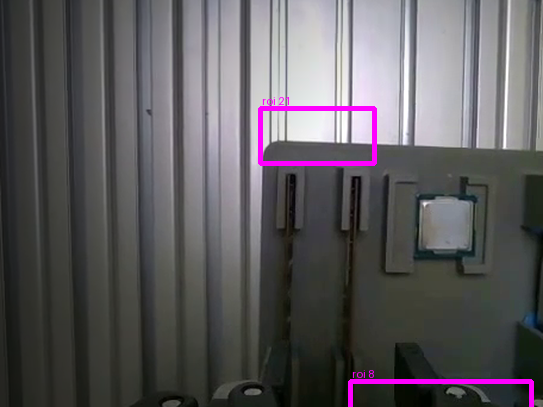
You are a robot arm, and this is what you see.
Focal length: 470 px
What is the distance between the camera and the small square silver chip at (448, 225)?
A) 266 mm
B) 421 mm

A

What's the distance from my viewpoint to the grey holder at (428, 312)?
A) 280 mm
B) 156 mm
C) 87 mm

A

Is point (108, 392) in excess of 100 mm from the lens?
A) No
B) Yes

B

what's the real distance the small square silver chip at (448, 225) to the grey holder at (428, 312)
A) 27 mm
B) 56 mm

B

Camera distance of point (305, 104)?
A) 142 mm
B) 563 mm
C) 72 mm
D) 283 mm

D

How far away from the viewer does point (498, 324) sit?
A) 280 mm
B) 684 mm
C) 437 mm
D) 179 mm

A

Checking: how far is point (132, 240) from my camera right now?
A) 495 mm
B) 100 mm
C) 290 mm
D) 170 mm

C

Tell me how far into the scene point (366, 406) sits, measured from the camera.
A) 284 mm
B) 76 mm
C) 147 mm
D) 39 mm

A

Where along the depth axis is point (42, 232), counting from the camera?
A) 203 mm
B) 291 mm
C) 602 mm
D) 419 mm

B

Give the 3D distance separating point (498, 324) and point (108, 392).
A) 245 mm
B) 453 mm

A

